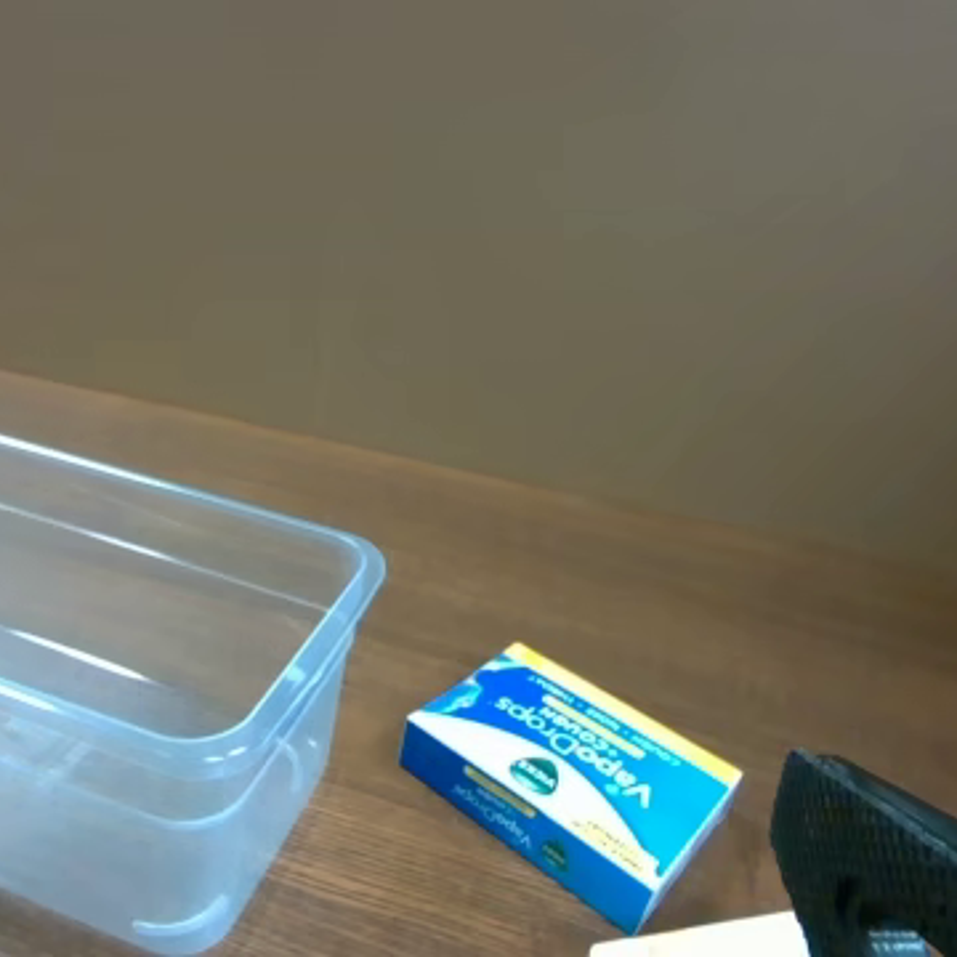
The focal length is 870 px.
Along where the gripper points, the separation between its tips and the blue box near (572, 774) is 7.2 inches.
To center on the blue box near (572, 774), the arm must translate right.
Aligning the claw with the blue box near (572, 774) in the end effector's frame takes 2.8 inches right and 6.7 inches down.
